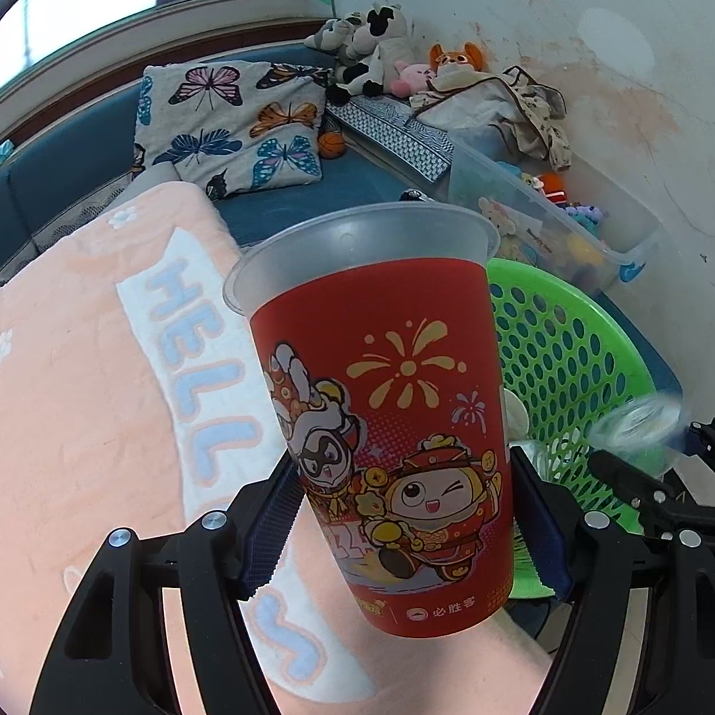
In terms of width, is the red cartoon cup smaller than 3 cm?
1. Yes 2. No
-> 2. No
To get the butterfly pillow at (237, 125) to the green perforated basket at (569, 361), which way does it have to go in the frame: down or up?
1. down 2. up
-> 1. down
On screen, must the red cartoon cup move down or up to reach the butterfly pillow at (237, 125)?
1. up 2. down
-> 1. up
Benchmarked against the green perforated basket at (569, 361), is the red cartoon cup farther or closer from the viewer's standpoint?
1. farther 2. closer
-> 2. closer
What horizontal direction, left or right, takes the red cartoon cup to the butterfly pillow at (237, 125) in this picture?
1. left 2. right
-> 1. left
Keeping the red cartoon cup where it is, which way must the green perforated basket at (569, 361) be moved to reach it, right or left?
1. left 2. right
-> 1. left
